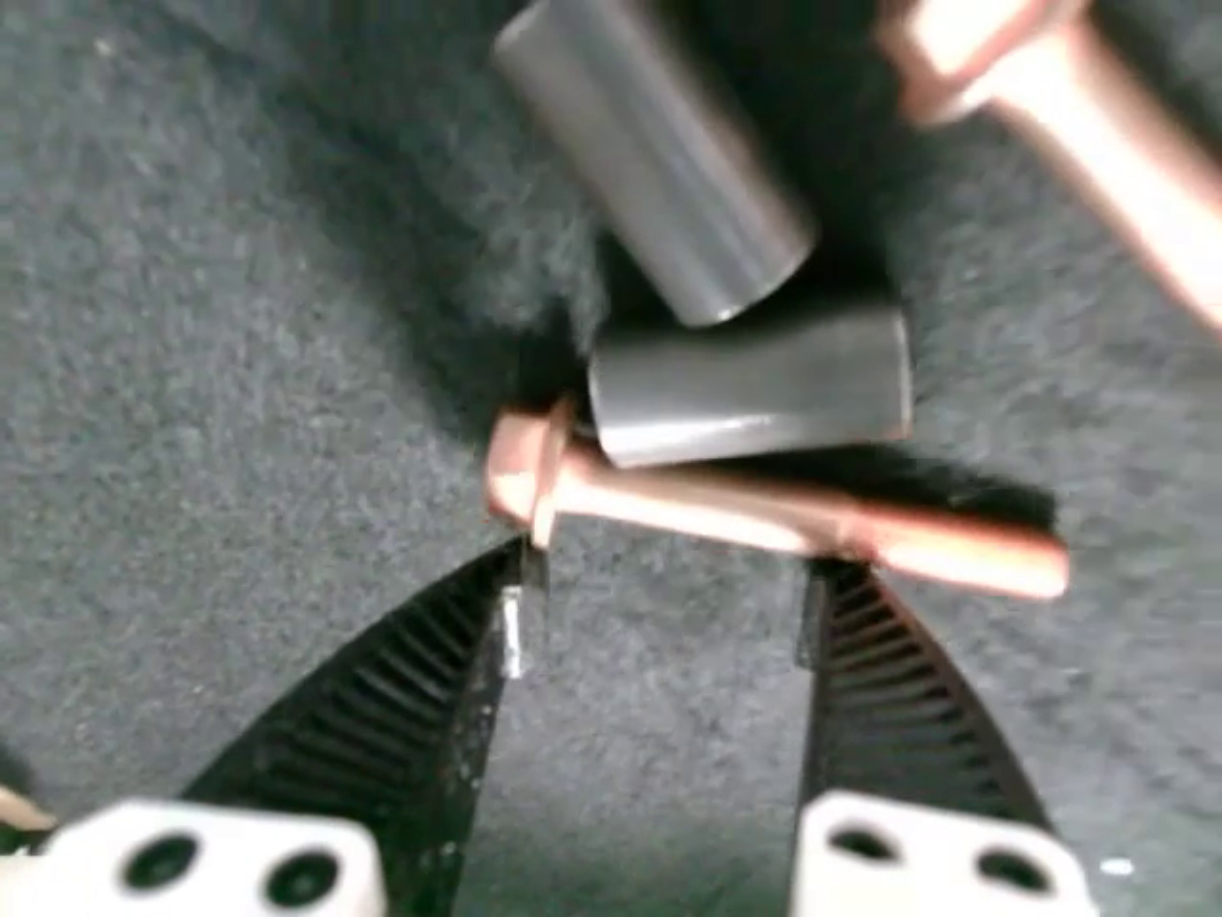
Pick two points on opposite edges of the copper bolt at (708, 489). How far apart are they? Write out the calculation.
Physical size ~ 7.1 cm
Opposite edges: (486, 466), (1006, 521)
Size in the image = sqrt((1006 - 486)**2 + (521 - 466)**2) = 523 px
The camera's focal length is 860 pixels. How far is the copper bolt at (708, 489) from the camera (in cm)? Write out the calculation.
Depth = focal length * physical size / size in the image = 860 * 7.1 / 523 = 11.7 cm
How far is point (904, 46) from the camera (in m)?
0.083
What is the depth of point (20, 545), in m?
0.155
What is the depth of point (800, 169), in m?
0.096
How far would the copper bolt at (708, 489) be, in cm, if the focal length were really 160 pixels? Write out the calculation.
Depth = focal length * physical size / size in the image = 160 * 7.1 / 523 = 2.2 cm
